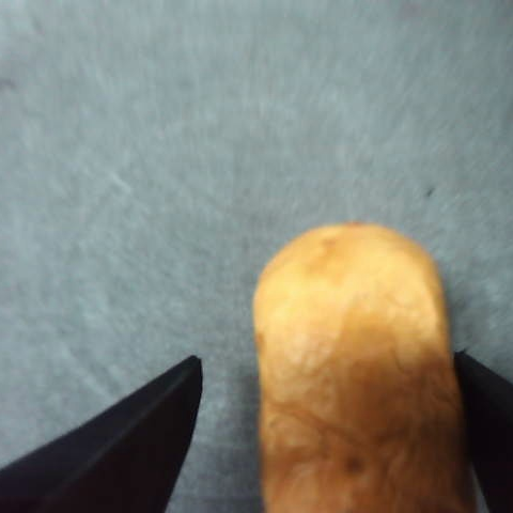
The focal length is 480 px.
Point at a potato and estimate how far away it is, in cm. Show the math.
Position in the image: (362, 412)
Endpoints: (260, 375), (452, 365)
Apparent span = sqrt((452 - 260)**2 + (375 - 365)**2) = 192 px
Real span ~ 4.2 cm
Depth = focal length * real span / apparent span = 480 * 4.2 / 192 = 10.5 cm
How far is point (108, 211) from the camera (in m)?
0.152
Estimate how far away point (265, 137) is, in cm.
16.0
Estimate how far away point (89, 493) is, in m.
0.074
